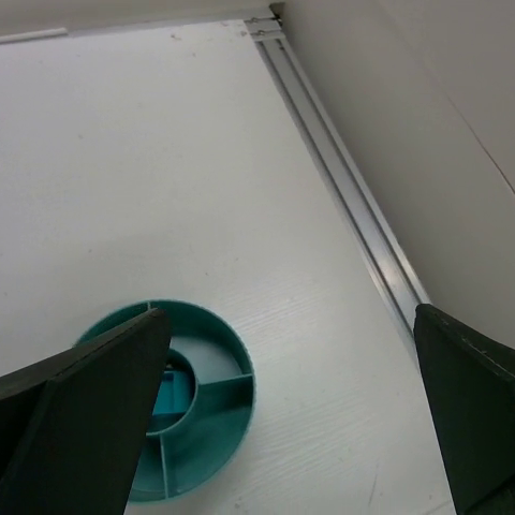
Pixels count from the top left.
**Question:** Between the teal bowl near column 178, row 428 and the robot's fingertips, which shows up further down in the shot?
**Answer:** The teal bowl near column 178, row 428.

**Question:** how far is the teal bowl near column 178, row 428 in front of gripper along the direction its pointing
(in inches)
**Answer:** 0.9 inches.

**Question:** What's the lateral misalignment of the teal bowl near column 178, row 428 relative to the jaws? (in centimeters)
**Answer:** Left by 8.8 centimeters.

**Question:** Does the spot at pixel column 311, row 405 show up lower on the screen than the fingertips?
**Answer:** Yes.

